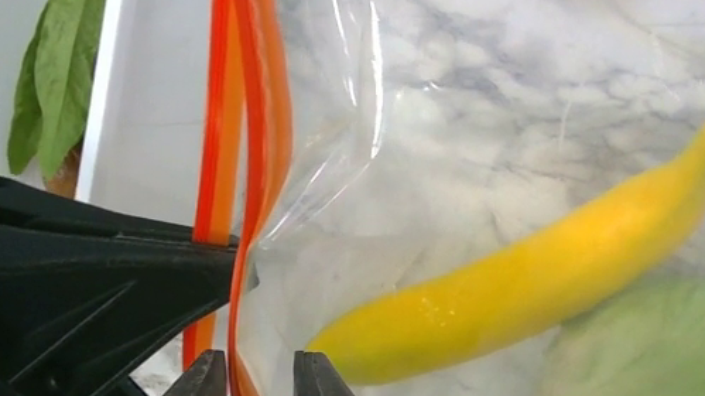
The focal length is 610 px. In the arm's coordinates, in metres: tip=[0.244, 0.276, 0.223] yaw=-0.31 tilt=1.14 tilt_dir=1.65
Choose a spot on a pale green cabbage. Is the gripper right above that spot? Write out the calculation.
Pale green cabbage: at (687, 381)
Where the gripper would land: (438, 359)
Error right in the image ~ 0.074 m
Error up in the image ~ -0.008 m
Image right, in the arm's axes = (cos(yaw), sin(yaw)) = (cos(-0.31), sin(-0.31)) = (0.952, -0.305)
Image up, in the arm's axes = (-sin(yaw), cos(yaw)) = (0.305, 0.952)
Move = error right * image right + error up * image up = 0.074 * (0.952, -0.305) + (-0.008) * (0.305, 0.952) = (0.068, -0.030) m
Target = tip + move = (0.244, 0.276) + (0.068, -0.030) = (0.312, 0.246) m
Distance to move = sqrt(0.068**2 + (-0.030)**2) = 0.074 m
Lined up (within 0.02 m)? 0.074 >= 0.02, so no
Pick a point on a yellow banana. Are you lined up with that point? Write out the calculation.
Yellow banana: at (454, 317)
Where the gripper would land: (438, 359)
Error right in the image ~ 0.007 m
Error up in the image ~ 0.016 m
Image right, in the arm's axes = (cos(yaw), sin(yaw)) = (cos(-0.31), sin(-0.31)) = (0.952, -0.305)
Image up, in the arm's axes = (-sin(yaw), cos(yaw)) = (0.305, 0.952)
Move = error right * image right + error up * image up = 0.007 * (0.952, -0.305) + 0.016 * (0.305, 0.952) = (0.012, 0.013) m
Target = tip + move = (0.244, 0.276) + (0.012, 0.013) = (0.256, 0.289) m
Distance to move = sqrt(0.012**2 + 0.013**2) = 0.018 m
Lined up (within 0.02 m)? 0.018 < 0.02, so yes
